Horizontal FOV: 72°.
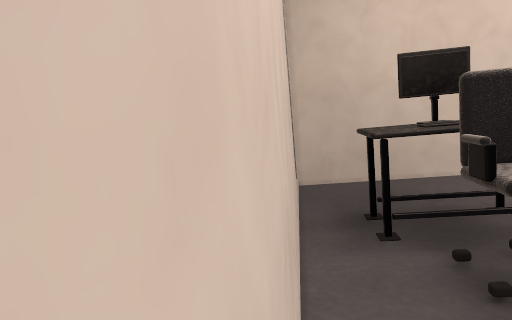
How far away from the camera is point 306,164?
4388mm

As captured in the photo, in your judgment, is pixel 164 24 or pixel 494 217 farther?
pixel 494 217

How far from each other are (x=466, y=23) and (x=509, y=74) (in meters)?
2.676

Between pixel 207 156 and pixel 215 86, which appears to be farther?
pixel 215 86

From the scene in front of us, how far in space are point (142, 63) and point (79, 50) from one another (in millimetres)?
39

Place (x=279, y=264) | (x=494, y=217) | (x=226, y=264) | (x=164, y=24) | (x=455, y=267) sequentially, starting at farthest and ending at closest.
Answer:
(x=494, y=217), (x=455, y=267), (x=279, y=264), (x=226, y=264), (x=164, y=24)

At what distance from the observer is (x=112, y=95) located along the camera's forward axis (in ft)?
0.355

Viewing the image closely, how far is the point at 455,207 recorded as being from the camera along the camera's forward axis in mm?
2985

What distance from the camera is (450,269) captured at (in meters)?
1.919

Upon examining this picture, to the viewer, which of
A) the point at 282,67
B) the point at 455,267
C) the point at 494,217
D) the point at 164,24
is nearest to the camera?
the point at 164,24

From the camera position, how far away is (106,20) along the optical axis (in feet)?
0.355

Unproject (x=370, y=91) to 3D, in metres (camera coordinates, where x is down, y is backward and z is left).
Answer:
(-0.812, -4.182, -1.358)

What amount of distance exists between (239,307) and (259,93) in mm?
347

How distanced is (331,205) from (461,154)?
1616mm

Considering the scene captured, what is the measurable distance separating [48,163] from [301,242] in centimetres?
253.2

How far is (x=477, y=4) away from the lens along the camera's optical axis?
3.925 m

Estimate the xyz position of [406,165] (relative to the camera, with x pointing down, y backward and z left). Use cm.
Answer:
(6.6, -425.0, -181.4)

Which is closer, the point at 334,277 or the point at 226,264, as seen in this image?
the point at 226,264

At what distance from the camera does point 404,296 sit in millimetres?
1696

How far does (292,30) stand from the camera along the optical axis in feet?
13.747

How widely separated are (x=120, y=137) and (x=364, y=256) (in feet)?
7.464

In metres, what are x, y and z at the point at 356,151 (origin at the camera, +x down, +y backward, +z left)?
(-0.104, -4.296, -1.224)

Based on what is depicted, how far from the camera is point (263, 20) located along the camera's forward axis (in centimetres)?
73.6
